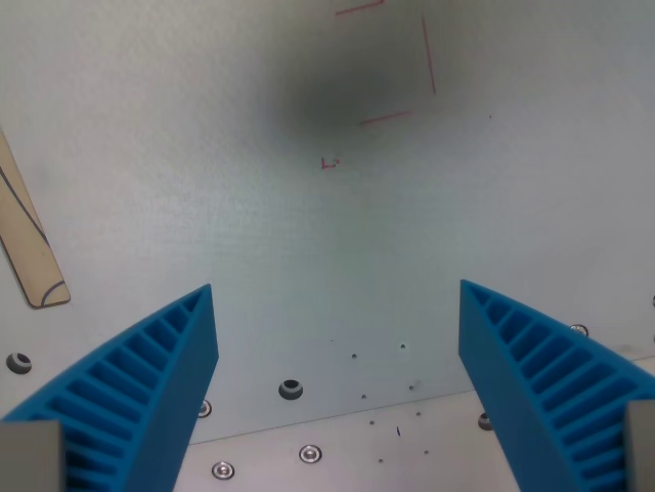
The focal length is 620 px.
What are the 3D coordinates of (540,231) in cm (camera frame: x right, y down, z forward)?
(13.5, -1.4, 40.0)

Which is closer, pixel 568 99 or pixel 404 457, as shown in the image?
pixel 568 99

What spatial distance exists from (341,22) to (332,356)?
21.6 cm

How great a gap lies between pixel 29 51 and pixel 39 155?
0.060 m

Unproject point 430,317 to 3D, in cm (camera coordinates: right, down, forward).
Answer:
(6.7, 4.4, 41.9)

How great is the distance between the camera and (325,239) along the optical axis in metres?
0.399

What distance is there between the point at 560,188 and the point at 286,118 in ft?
0.580

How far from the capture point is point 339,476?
1.465ft

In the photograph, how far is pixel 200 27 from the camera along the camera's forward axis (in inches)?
13.98

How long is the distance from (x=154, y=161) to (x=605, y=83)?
0.275 meters

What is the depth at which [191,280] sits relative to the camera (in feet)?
1.341

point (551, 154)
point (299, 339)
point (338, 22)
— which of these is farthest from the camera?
point (299, 339)

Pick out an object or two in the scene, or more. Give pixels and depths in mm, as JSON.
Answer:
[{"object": "wooden stick", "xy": [29, 241], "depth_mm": 398}]

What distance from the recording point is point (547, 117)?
37.6 cm

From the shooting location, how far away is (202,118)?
14.68 inches

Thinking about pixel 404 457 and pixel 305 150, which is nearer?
pixel 305 150

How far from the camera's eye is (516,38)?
0.361 meters

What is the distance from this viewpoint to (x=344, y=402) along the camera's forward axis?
43.9 centimetres
